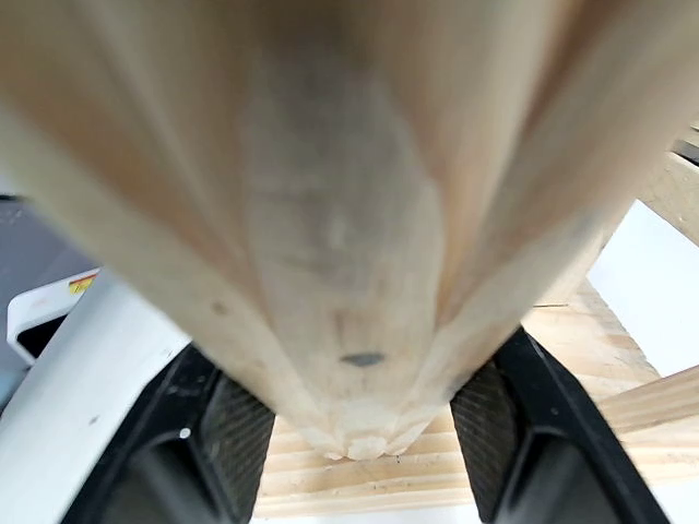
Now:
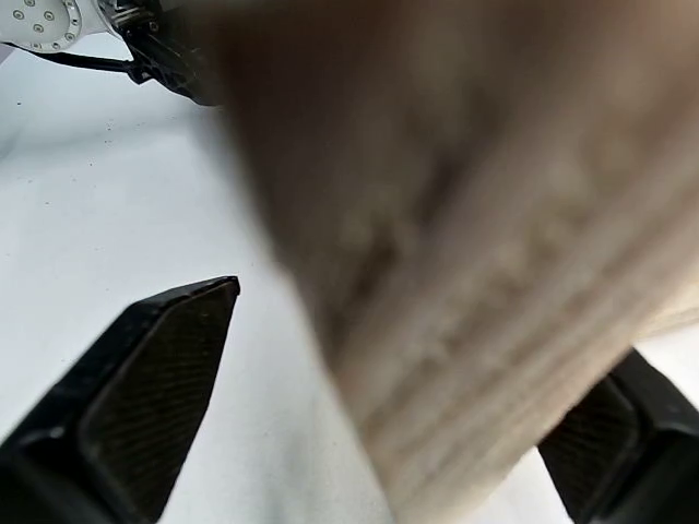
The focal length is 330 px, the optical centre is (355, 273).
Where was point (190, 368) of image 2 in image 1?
on the gripper
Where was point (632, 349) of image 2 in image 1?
on the gripper
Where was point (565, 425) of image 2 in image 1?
on the gripper
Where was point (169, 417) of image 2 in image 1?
on the gripper
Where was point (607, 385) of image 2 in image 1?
on the gripper
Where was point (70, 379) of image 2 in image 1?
on the gripper
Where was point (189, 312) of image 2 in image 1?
on the gripper
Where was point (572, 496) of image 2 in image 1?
on the gripper
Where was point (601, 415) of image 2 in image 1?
on the gripper
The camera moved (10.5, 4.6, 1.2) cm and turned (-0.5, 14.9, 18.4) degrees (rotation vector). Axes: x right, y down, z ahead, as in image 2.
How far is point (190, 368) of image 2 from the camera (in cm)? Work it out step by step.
Same point in image 1: it moves with the camera, so can't triangulate
Depth ≈ 7.2 cm
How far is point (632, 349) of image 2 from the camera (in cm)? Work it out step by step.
Same point in image 1: it moves with the camera, so can't triangulate
Depth ≈ 6.1 cm
